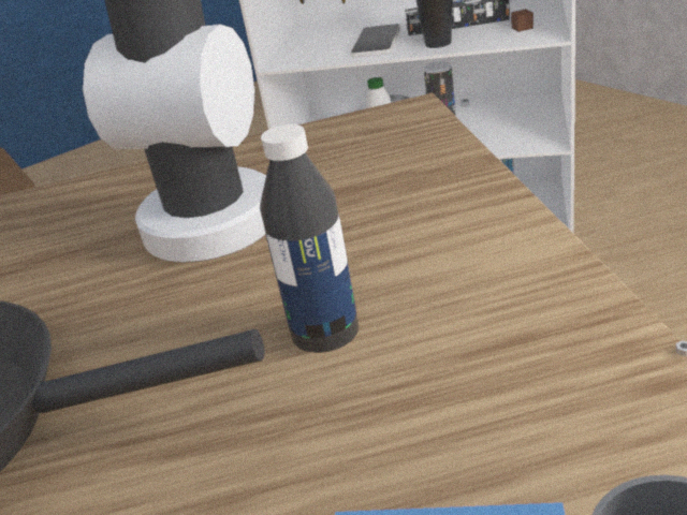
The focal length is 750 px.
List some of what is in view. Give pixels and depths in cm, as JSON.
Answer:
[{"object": "bottle", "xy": [306, 245], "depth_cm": 53.3}]

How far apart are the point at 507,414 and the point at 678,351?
0.13m

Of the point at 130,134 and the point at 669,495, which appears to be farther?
the point at 130,134

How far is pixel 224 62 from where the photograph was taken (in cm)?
67.9

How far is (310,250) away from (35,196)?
0.53 m

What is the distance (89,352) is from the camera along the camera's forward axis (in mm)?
633

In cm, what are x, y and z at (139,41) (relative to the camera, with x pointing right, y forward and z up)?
(-17.6, 64.8, 18.7)

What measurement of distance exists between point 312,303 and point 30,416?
0.22 meters

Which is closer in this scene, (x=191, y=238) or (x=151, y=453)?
(x=151, y=453)

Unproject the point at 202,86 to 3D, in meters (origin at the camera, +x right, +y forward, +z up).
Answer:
(-0.120, 0.641, 0.146)

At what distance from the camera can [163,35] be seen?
0.65 metres

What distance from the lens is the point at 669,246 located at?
204.9 centimetres

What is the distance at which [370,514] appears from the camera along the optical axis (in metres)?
0.42

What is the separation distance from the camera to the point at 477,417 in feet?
1.65

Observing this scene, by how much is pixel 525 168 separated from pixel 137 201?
1019 mm

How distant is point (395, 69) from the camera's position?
1578mm

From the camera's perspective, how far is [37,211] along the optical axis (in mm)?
886

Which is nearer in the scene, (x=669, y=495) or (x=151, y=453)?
(x=669, y=495)
